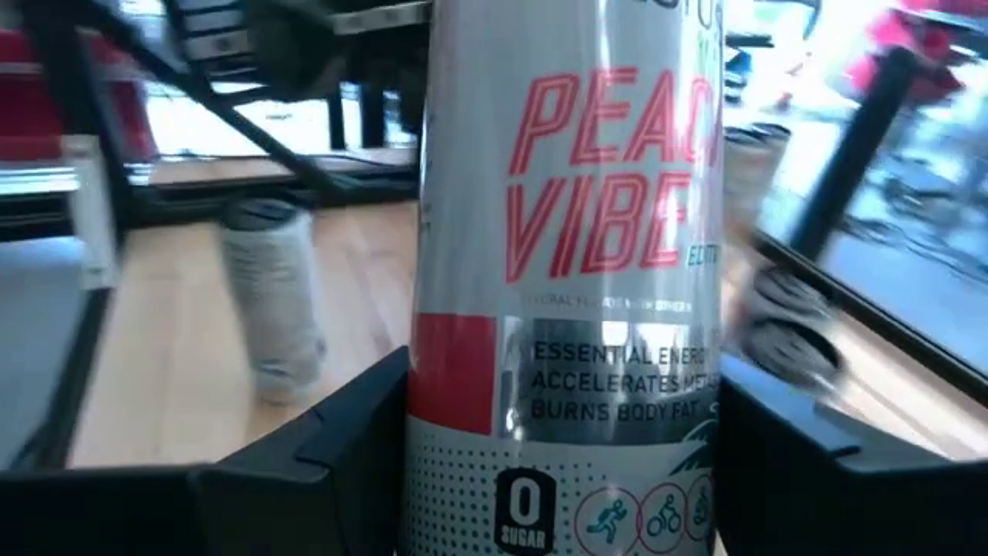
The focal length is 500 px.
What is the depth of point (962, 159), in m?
2.978
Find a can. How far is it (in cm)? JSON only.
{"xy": [564, 377], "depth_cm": 7.3}
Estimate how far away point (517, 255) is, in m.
0.074
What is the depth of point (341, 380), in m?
0.411
